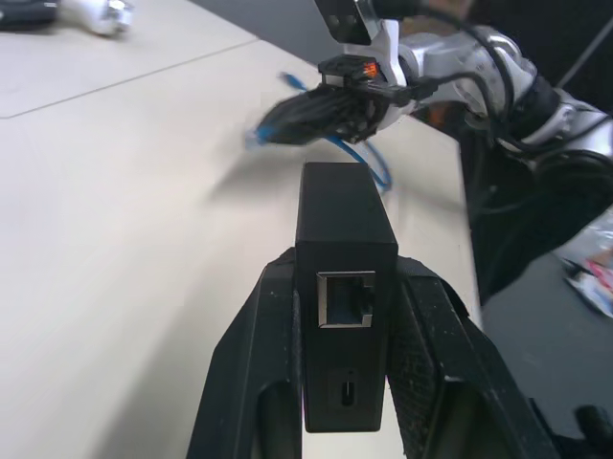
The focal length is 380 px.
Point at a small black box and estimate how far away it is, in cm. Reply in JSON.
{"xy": [346, 287], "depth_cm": 7.6}
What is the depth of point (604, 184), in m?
0.35
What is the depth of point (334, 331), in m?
0.08
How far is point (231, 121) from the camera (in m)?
0.36
